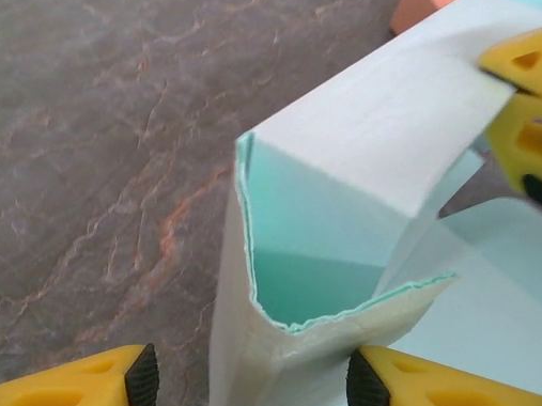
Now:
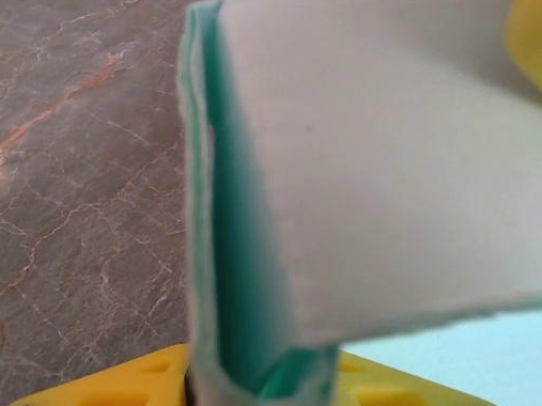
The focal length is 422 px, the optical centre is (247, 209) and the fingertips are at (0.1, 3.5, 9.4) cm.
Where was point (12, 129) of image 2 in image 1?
[177, 203]
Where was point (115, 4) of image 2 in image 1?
[249, 83]
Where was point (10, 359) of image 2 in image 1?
[192, 399]
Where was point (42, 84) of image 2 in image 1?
[196, 161]
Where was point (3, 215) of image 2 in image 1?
[177, 281]
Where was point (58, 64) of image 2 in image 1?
[207, 142]
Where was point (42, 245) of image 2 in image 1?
[207, 311]
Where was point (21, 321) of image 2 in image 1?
[197, 370]
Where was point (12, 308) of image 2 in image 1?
[190, 359]
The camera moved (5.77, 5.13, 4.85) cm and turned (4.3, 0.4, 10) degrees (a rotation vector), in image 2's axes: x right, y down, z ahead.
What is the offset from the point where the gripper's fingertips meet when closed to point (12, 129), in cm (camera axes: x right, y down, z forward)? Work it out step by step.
Same point in image 1: (177, 203)
Lens distortion: small
With the camera's turn undone = (177, 203) rotated by (-4.3, -0.4, -10) degrees = (177, 247)
Disparity in x = 177 - 12 = 165 px
Pixels from centre = 177 - 247 = -70 px
Depth = (focal length * move right - pixels from centre * move ahead) / disparity = (422 * 5.77 - (-70) * 4.85) / 165 = (2434.94 - (-339.5)) / 165 = 2774.44 / 165 = 16.8 cm
Right of the camera = (x - centre x) * depth / focal length = (12 - 247) * 16.8 / 422 = -9.4 cm
Down from the camera = (y - centre y) * depth / focal length = (129 - 209) * 16.8 / 422 = -3.2 cm
Offset = (right, down, depth) - fingertips = (-9.4, -3.2, 16.8) - (0.1, 3.5, 9.4) = (-9.5, -6.7, 7.4) cm
Between the fingers? no
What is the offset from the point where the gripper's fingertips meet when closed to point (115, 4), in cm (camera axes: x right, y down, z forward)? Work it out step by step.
Same point in image 1: (249, 83)
Lens distortion: small
With the camera's turn undone = (249, 83) rotated by (-4.3, -0.4, -10) degrees = (227, 118)
Disparity in y = 118 - 4 = 114 px
Pixels from centre = 118 - 209 = -91 px
Depth = (focal length * move down - pixels from centre * move ahead) / disparity = (422 * 5.13 - (-91) * 4.85) / 114 = (2164.86 - (-441.35)) / 114 = 2606.21 / 114 = 22.9 cm
Right of the camera = (x - centre x) * depth / focal length = (115 - 247) * 22.9 / 422 = -7.2 cm
Down from the camera = (y - centre y) * depth / focal length = (4 - 209) * 22.9 / 422 = -11.1 cm
Offset = (right, down, depth) - fingertips = (-7.2, -11.1, 22.9) - (0.1, 3.5, 9.4) = (-7.3, -14.6, 13.5) cm
Between the fingers? no
